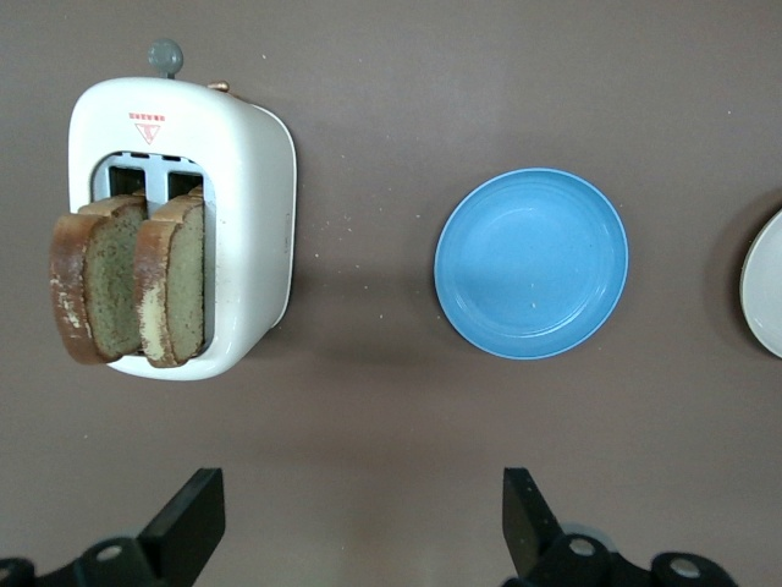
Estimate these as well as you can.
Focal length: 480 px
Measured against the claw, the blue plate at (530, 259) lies right.
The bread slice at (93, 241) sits 22.5 centimetres from the gripper's fingertips.
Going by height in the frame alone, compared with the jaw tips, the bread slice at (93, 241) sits higher.
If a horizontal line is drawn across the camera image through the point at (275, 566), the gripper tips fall above it.
